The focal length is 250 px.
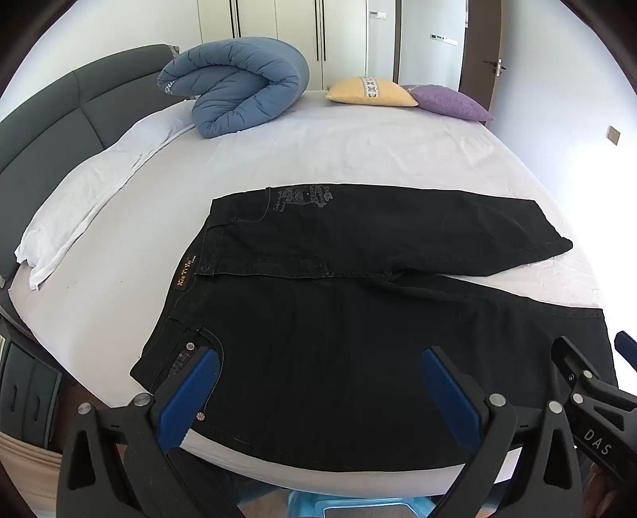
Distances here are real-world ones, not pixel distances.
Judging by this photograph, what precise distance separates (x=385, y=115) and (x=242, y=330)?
0.83 meters

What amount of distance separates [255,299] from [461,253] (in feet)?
0.98

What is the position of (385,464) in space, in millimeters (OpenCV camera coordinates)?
(62, 177, 173)

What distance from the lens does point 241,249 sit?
0.35 metres

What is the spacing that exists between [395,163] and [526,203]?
0.33 m

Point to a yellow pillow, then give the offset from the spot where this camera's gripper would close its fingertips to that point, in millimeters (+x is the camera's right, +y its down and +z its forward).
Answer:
(370,94), offset (209, -750, 654)

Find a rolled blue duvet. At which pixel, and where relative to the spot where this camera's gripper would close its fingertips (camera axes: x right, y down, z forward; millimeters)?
(239,84), offset (-276, -694, 514)

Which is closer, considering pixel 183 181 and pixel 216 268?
pixel 216 268

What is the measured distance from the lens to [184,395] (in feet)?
0.25

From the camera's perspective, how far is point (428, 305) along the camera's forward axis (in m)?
0.28

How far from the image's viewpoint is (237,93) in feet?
2.17

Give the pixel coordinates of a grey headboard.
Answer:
[60, 120]

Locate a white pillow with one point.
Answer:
(92, 199)

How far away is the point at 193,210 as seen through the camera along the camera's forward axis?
431 mm

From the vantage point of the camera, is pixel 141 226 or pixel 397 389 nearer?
pixel 397 389

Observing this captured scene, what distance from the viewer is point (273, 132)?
2.184ft

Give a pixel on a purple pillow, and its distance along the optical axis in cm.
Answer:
(450, 104), 72.5 cm

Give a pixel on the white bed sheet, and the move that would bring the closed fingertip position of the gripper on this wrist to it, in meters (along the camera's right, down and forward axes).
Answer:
(319,152), offset (0.001, -0.329, 0.420)

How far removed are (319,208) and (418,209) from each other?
0.558 ft

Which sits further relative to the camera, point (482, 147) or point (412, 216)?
point (482, 147)

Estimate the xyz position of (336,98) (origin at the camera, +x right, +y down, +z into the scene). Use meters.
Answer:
(0.070, -0.698, 0.807)

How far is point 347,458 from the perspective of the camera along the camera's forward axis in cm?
18.1

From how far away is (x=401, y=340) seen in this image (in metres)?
0.25
